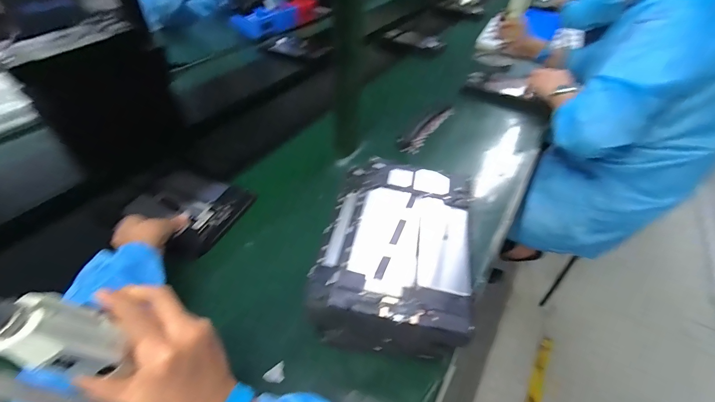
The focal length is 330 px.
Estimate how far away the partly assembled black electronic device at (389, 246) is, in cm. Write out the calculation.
Endpoints: (389, 160), (389, 351)
True size ~ 25.9 cm
Apparent size = 351 - 160 = 191 px
Depth = focal length * true size / apparent size = 330 * 25.9 / 191 = 44.7 cm
